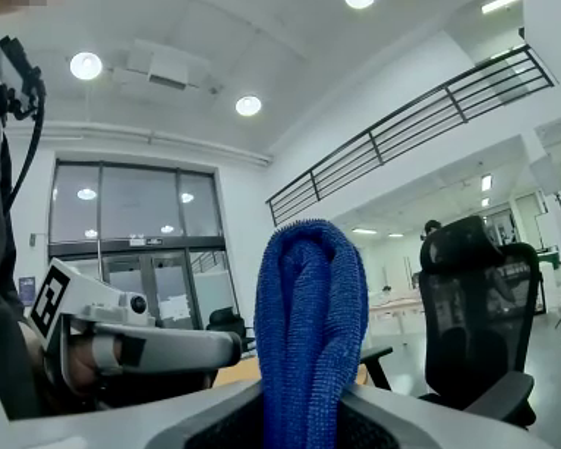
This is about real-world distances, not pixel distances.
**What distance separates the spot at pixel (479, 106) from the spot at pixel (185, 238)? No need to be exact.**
571 centimeters

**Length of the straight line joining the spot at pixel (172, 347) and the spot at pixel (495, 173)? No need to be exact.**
537 centimeters

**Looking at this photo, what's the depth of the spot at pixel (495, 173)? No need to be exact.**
324 centimeters

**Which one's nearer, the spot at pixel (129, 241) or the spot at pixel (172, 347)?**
the spot at pixel (172, 347)

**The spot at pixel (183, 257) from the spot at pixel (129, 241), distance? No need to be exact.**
109 centimeters

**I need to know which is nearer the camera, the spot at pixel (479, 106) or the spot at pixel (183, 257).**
the spot at pixel (479, 106)

